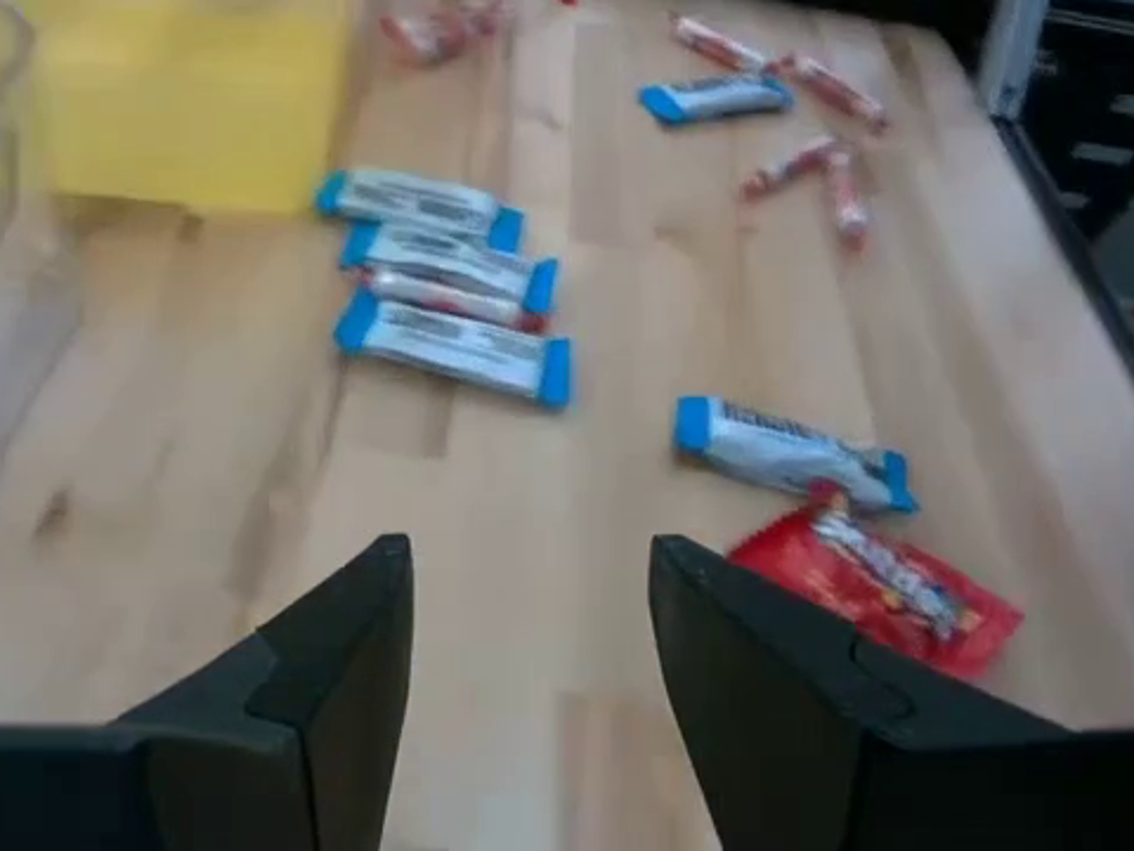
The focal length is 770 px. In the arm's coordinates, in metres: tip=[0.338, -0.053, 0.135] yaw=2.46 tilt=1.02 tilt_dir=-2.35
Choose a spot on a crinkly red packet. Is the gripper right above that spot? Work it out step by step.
Crinkly red packet: at (913, 601)
Where the gripper would land: (428, 797)
Error right in the image ~ 0.161 m
Error up in the image ~ 0.062 m
Image right, in the arm's axes = (cos(yaw), sin(yaw)) = (cos(2.46), sin(2.46)) = (-0.777, 0.630)
Image up, in the arm's axes = (-sin(yaw), cos(yaw)) = (-0.630, -0.777)
Move = error right * image right + error up * image up = 0.161 * (-0.777, 0.630) + 0.062 * (-0.630, -0.777) = (-0.164, 0.053) m
New position = tip + move = (0.338, -0.053) + (-0.164, 0.053) = (0.174, 0.000) m
Distance to move = sqrt((-0.164)**2 + 0.053**2) = 0.172 m
Lined up (within 0.02 m)? 0.172 >= 0.02, so no
